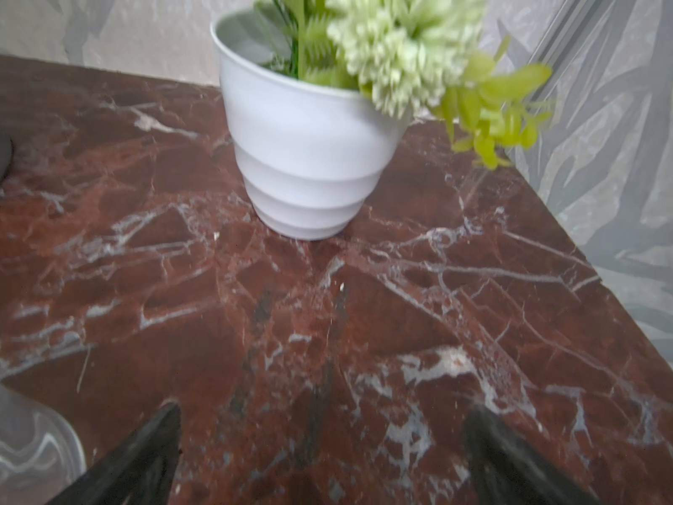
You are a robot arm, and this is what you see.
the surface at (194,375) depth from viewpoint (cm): 15.2
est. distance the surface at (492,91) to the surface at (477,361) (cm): 15.1
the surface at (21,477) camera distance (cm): 11.1
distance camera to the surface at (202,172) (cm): 25.3
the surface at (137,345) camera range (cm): 15.4
